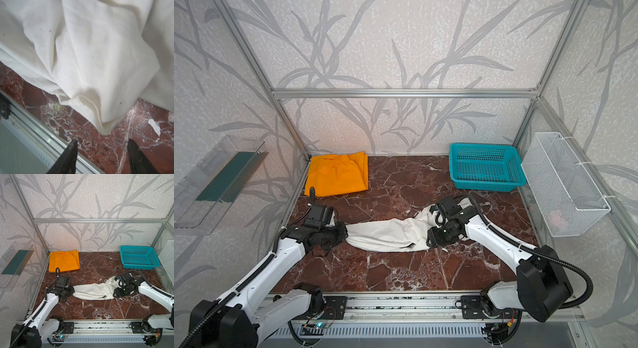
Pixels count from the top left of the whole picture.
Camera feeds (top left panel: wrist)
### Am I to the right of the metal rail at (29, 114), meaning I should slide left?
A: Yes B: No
A

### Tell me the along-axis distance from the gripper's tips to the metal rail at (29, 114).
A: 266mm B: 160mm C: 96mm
B

